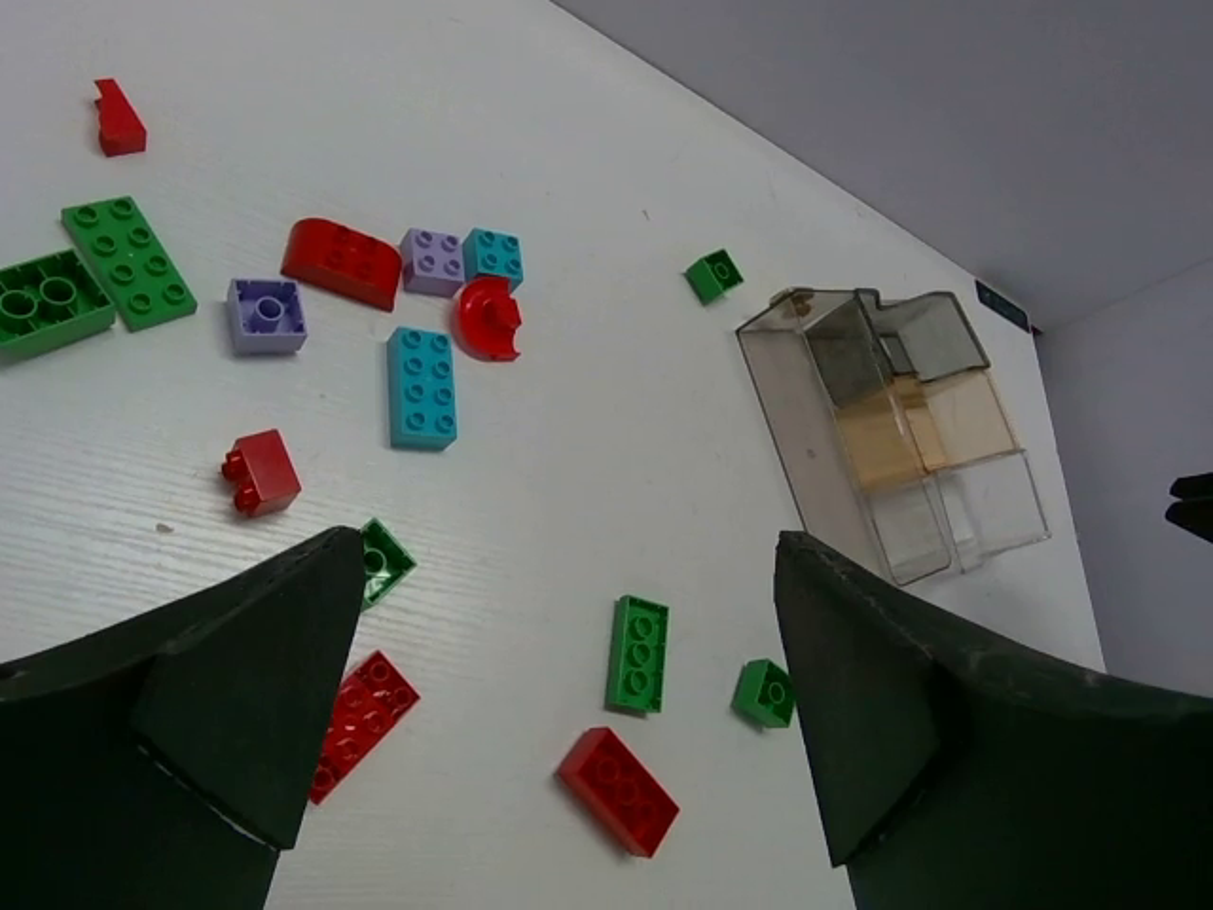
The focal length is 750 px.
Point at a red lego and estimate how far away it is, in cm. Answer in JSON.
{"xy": [609, 778], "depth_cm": 39.1}
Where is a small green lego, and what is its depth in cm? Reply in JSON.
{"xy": [764, 700], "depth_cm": 46.9}
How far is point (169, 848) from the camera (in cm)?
8.4
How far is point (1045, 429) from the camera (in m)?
0.85
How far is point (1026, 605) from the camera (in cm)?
70.5
